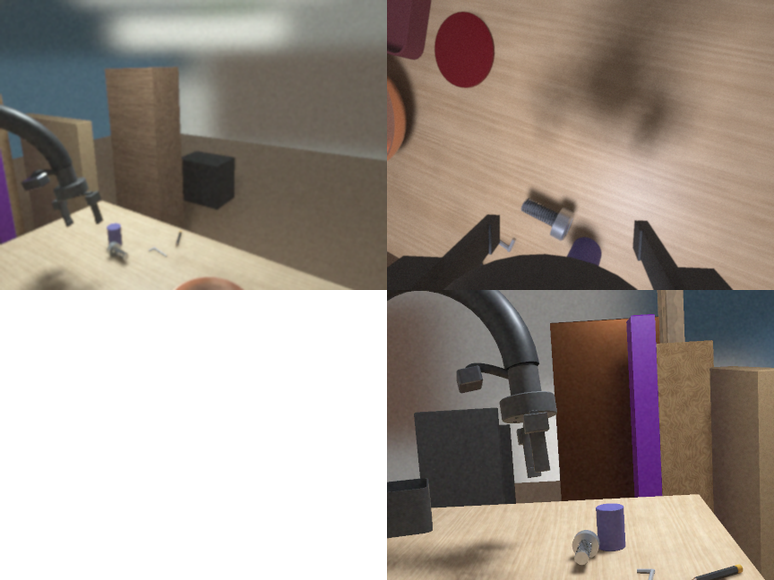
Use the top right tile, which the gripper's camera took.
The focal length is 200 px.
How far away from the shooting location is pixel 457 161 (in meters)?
0.32

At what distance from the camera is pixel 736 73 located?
0.670 feet

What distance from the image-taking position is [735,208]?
221 millimetres

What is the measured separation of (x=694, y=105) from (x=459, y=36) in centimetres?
31.4

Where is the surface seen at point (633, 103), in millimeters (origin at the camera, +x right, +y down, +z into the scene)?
(62, -48, 235)

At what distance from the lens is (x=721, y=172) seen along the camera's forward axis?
0.22 metres

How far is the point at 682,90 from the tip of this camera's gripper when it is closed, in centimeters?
18.5

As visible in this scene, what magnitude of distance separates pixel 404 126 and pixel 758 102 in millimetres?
452

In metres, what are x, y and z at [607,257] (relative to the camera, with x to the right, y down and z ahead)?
(0.035, 0.150, 0.271)

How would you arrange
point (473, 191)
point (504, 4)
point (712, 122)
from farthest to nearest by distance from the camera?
point (473, 191) → point (504, 4) → point (712, 122)

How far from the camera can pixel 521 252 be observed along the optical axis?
1.015 ft

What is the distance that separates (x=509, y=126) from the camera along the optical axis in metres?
0.28

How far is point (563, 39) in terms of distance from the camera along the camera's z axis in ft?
0.81

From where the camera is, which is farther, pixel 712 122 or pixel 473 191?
pixel 473 191

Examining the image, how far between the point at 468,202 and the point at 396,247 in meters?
0.21

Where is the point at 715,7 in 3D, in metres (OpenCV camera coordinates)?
(0.133, -0.136, 0.201)

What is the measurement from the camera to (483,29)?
27.0 centimetres

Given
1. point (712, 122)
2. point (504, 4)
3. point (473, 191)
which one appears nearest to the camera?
point (712, 122)

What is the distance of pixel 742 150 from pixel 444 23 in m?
0.41

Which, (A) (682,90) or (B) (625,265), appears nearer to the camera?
(A) (682,90)

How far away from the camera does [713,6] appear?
0.20 meters

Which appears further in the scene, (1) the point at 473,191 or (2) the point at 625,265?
(1) the point at 473,191

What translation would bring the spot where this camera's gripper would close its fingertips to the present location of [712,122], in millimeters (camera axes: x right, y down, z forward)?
(149, -86, 69)

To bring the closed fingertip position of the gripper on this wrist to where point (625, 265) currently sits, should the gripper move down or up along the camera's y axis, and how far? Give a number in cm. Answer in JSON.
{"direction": "down", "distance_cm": 9.5}

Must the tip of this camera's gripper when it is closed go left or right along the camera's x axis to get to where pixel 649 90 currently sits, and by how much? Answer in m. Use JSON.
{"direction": "right", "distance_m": 0.087}

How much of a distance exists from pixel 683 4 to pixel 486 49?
24.0 cm

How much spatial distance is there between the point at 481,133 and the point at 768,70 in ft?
1.14
